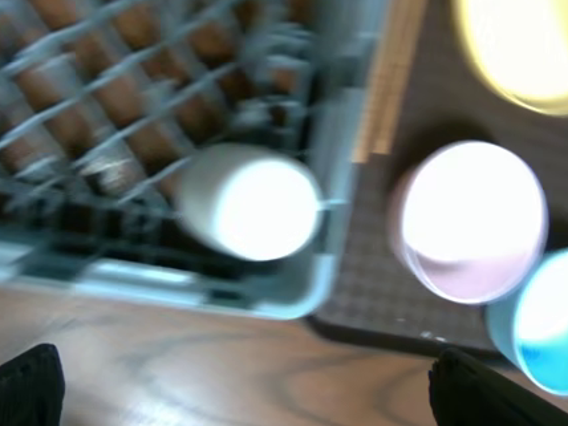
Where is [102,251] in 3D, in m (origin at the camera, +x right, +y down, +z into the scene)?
(-0.123, 0.026, 0.284)

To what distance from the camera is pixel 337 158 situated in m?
0.245

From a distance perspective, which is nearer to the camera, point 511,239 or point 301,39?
point 301,39

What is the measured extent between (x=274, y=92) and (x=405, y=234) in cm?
15.0

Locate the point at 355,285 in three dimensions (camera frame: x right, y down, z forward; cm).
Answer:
(5.7, 5.9, 35.5)

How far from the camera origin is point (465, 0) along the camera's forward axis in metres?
0.353

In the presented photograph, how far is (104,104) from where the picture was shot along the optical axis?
11.48 inches

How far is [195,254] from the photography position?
12.20 inches

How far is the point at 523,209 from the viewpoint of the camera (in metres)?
0.360

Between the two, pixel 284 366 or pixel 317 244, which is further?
pixel 284 366

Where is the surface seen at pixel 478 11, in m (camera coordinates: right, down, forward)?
(0.157, -0.164, 0.363)

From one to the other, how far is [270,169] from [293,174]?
1.3 centimetres

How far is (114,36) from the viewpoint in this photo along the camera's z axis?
288 millimetres

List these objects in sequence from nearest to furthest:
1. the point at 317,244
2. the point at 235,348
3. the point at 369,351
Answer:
1. the point at 317,244
2. the point at 235,348
3. the point at 369,351

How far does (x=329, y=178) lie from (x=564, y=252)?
228 mm

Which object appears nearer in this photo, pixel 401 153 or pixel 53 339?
pixel 53 339

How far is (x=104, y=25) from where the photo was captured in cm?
28.4

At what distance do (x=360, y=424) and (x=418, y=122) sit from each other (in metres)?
0.258

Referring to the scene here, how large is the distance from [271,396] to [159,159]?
207mm

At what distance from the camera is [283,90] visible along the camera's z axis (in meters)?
0.323

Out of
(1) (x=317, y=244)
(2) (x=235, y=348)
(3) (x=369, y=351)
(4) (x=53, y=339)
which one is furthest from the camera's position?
(3) (x=369, y=351)

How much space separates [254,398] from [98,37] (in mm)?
293

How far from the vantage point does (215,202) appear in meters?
0.226
